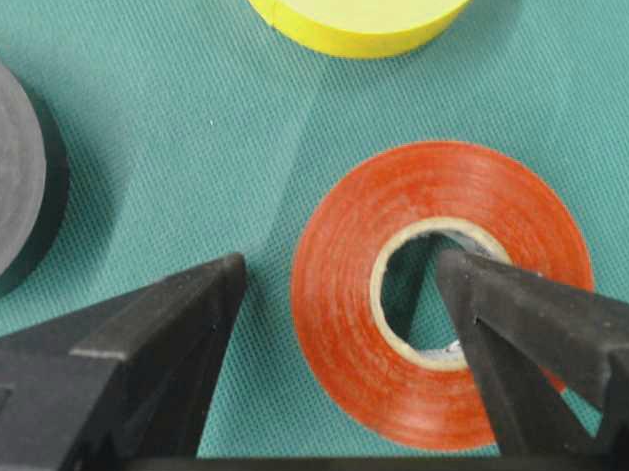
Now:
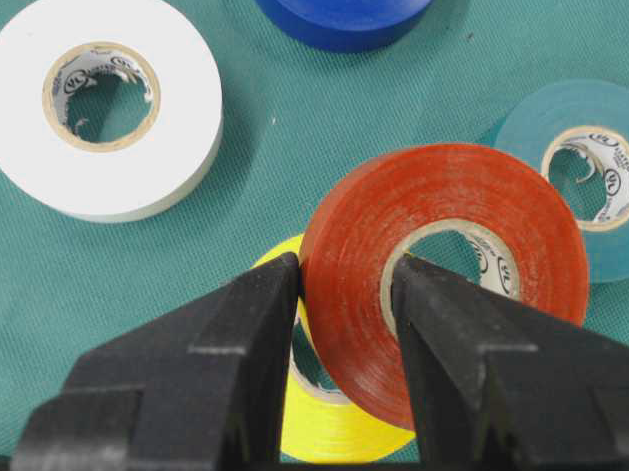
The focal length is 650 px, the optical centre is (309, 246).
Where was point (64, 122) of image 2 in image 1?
out of view
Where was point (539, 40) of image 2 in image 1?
out of view
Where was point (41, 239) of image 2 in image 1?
out of view
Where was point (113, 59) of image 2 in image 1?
out of view
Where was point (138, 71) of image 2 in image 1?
out of view
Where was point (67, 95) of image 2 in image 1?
out of view
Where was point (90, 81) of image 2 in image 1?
out of view
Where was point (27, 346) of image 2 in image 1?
out of view
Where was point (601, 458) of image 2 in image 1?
on the gripper
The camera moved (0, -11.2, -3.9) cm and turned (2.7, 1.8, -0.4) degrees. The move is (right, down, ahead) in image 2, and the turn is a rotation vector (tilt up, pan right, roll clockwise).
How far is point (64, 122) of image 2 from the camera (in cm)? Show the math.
Same point in image 1: out of view, so can't triangulate
Depth ≈ 20.9 cm
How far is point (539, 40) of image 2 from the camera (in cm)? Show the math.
Same point in image 1: out of view, so can't triangulate
Depth ≈ 24.3 cm
